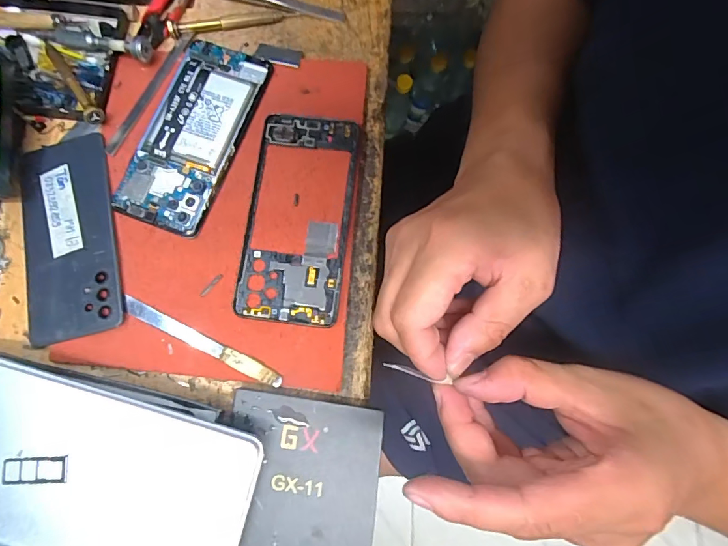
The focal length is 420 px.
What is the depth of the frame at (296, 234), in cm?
30.8
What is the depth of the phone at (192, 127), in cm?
32.1
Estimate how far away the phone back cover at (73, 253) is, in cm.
31.1
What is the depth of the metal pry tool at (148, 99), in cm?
33.7
